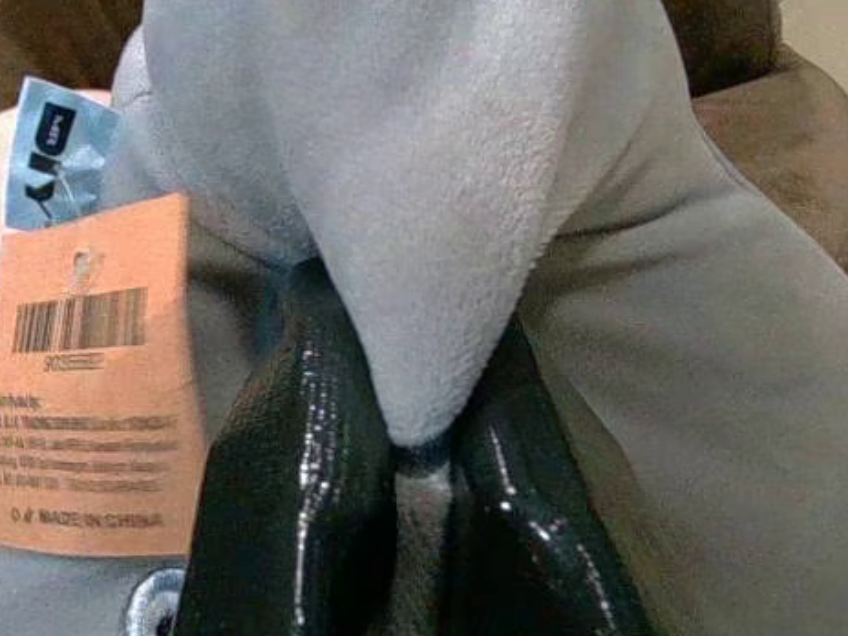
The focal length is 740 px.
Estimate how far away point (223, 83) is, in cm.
9.6
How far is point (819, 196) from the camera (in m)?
0.43
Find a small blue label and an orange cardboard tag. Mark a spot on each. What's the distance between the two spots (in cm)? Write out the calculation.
Small blue label: at (52, 152), depth ≈ 12.3 cm
Orange cardboard tag: at (90, 375), depth ≈ 10.3 cm
Gap in the image plane ≈ 3.5 cm
Depth gap = 12.3 − 10.3 = 2.0 cm
Distance = √(gap in the image plane² + depth gap²) = √(3.5² + 2.0²) = 4.0 cm
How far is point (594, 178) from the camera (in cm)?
8.4
